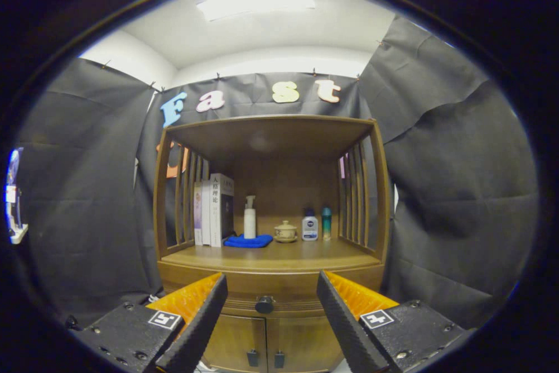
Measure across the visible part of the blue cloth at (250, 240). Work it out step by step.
Physical size ≈ 15.0 cm
Edges: (226, 240), (271, 240)
Apparent size = 271 - 226 = 45 px
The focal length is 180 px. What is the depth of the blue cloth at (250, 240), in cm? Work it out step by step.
Depth = focal length * physical size / apparent size = 180 * 15.0 / 45 = 60.0 cm
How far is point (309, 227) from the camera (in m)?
0.651
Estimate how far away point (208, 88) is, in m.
1.117
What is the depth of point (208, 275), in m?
0.340
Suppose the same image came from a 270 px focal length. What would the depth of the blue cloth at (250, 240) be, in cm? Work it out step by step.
Depth = focal length * physical size / apparent size = 270 * 15.0 / 45 = 90.0 cm
